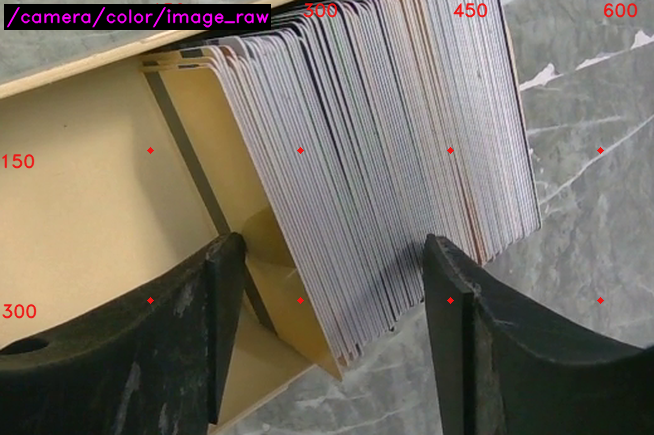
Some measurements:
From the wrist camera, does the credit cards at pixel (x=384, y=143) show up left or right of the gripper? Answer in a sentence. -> In this image, the credit cards at pixel (x=384, y=143) sit on the gripper's right.
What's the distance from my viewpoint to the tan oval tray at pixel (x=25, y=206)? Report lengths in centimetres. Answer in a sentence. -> The picture puts the tan oval tray at pixel (x=25, y=206) at a depth of 14.4 centimetres.
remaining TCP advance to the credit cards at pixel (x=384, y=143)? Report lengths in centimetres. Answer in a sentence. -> The along-axis distance from the fingertips to the credit cards at pixel (x=384, y=143) works out to 1.3 centimetres.
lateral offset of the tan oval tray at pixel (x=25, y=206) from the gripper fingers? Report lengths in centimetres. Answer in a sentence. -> The arm's lateral step to align the jaws with the tan oval tray at pixel (x=25, y=206) is 8.1 centimetres to the left.
